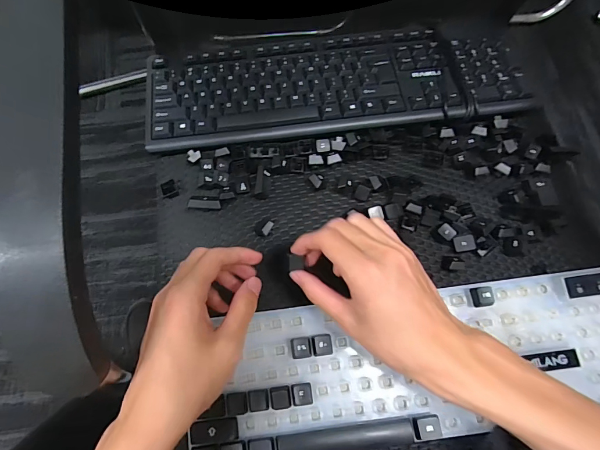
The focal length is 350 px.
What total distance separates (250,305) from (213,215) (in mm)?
139

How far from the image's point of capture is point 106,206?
33.17 inches

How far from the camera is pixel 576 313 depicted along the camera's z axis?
13.73 inches

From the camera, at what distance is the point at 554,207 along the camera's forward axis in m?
0.383

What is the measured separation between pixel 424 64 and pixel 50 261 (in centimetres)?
42.4

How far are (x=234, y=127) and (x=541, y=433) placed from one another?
360 millimetres

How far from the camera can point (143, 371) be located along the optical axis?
228 millimetres

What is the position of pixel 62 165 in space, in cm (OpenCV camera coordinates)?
(-13.1, -3.3, 18.5)

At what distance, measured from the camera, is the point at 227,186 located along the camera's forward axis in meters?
0.378

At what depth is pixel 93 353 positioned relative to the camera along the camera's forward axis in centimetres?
19.7

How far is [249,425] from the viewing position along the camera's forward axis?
30.5 cm

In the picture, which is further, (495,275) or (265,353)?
(495,275)

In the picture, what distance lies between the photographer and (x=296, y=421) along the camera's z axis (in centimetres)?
30.9

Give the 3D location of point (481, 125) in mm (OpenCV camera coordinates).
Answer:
(203, -112, 415)

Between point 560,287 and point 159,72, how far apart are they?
47.6cm

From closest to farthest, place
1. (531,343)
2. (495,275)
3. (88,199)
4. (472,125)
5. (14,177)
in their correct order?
1. (14,177)
2. (531,343)
3. (495,275)
4. (472,125)
5. (88,199)

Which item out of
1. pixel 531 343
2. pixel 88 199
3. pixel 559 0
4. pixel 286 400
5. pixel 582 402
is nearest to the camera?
pixel 582 402

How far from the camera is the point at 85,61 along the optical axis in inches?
35.41

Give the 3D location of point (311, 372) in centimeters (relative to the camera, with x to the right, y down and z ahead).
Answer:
(0.9, 13.2, 31.9)

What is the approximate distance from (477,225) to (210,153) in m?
0.293

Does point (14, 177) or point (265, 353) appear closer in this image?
point (14, 177)

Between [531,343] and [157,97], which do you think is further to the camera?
[157,97]
